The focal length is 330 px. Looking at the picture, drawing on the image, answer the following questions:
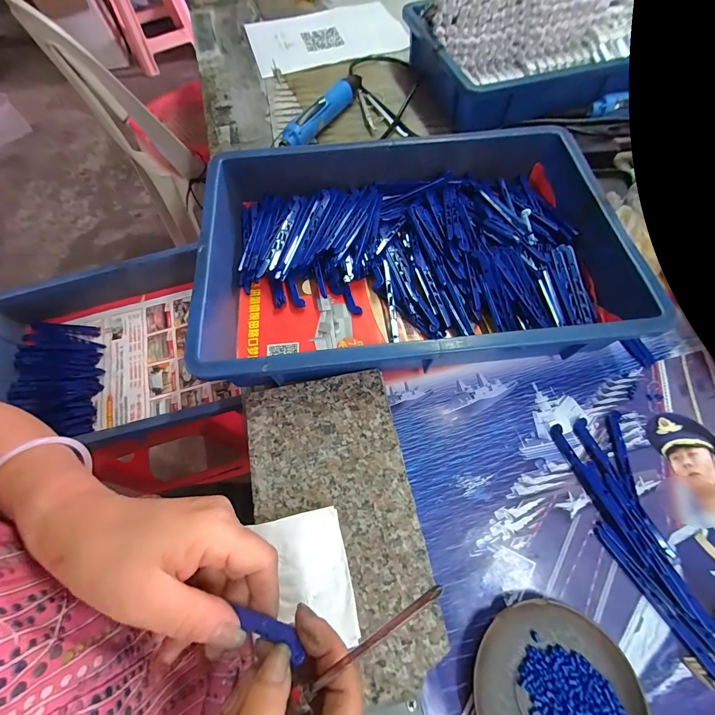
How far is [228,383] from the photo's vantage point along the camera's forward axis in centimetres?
52.6

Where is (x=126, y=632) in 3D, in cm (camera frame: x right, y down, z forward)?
(-14.5, 17.2, 20.5)

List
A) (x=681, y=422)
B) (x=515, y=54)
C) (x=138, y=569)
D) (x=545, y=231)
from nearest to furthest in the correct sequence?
1. (x=138, y=569)
2. (x=681, y=422)
3. (x=545, y=231)
4. (x=515, y=54)

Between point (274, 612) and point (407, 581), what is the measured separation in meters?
0.108

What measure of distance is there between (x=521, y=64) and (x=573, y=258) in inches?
16.58

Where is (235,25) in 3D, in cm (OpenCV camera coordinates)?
(-26.2, -71.2, 70.3)

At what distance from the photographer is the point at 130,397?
523 mm

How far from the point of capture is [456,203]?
0.410 m

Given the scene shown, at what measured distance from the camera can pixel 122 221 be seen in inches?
54.51

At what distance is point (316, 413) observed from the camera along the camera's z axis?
12.17 inches

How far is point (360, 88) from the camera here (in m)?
0.565

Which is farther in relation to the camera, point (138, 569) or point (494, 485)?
point (494, 485)

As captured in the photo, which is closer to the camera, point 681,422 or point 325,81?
point 681,422

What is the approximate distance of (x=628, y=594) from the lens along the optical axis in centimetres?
26.9

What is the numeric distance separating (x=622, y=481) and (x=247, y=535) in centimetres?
32.3

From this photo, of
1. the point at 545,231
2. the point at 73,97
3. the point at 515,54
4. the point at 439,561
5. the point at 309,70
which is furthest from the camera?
the point at 73,97

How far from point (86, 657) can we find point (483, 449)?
310 millimetres

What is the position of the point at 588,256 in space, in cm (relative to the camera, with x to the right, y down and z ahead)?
(26.6, -11.7, 37.7)

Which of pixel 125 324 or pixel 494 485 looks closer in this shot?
pixel 494 485

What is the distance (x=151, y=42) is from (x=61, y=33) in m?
1.903

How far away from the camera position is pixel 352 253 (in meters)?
0.394

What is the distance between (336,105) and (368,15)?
0.339m

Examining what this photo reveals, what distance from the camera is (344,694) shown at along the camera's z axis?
0.537 ft
